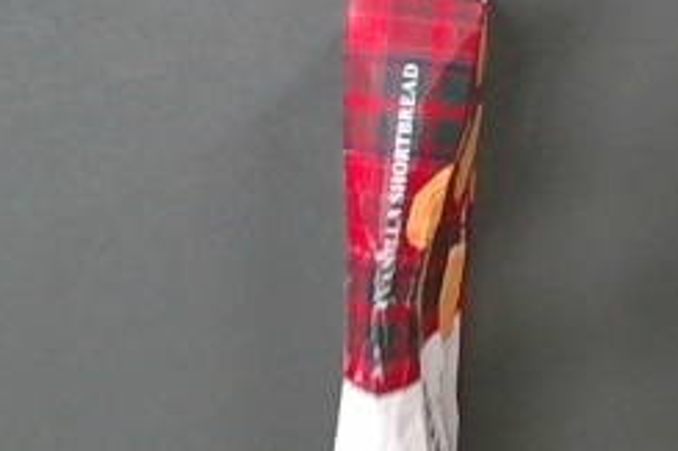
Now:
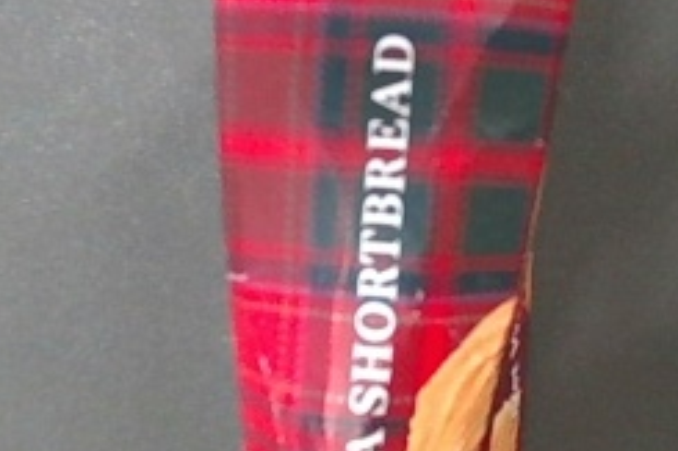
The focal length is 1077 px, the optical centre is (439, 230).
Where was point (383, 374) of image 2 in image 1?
[402, 188]
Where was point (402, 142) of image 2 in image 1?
[412, 103]
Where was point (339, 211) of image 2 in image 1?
[388, 127]
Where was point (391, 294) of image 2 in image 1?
[406, 158]
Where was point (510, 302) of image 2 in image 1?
[451, 165]
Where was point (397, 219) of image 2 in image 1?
[409, 131]
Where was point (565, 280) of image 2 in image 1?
[493, 186]
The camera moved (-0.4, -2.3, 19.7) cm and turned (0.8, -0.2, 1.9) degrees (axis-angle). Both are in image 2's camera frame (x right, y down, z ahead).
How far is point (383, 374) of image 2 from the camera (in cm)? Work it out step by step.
Match in image 1: (402, 188)
Lens distortion: small
With the camera's turn undone = (402, 188) rotated by (-0.8, 0.2, -1.9) degrees = (405, 204)
Parallax in y = 204 - 374 = -170 px
Pixels from centre = 204 - 230 = -26 px
Depth = (focal length × move down - pixels from centre × move ahead) / parallax = (1077 × (-2.3) - (-26) × 19.7) / (-170) = (-2477.1 - (-512.2)) / (-170) = -1964.9 / (-170) = 11.6 cm
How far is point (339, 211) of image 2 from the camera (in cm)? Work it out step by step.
Match in image 1: (388, 127)
Lens distortion: small
With the camera's turn undone = (388, 127) rotated by (-0.8, 0.2, -1.9) degrees = (389, 144)
Parallax in y = 144 - 211 = -67 px
Pixels from centre = 144 - 230 = -86 px
Depth = (focal length × move down - pixels from centre × move ahead) / parallax = (1077 × (-2.3) - (-86) × 19.7) / (-67) = (-2477.1 - (-1694.2)) / (-67) = -782.9 / (-67) = 11.7 cm
